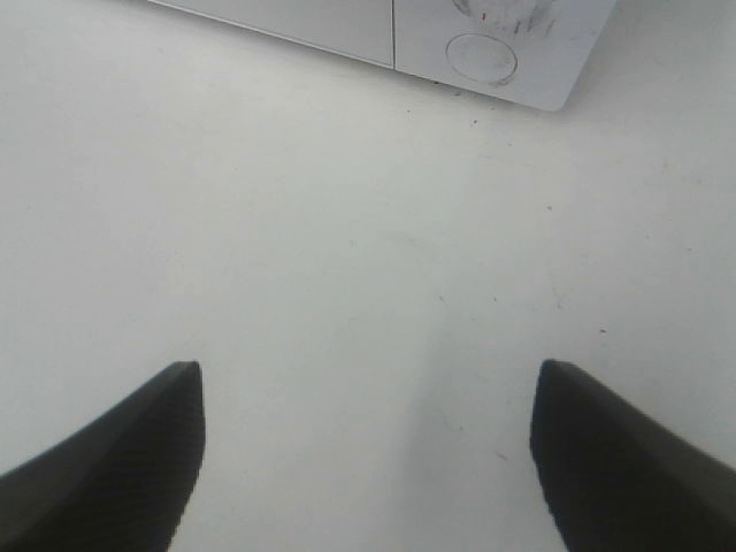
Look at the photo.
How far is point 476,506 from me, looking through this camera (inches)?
10.9 in

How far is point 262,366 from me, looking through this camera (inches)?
11.9 in

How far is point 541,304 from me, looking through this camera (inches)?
12.0 in

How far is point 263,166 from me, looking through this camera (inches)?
13.4 in

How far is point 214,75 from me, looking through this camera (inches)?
14.3 in

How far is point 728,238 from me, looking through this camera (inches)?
12.2 in

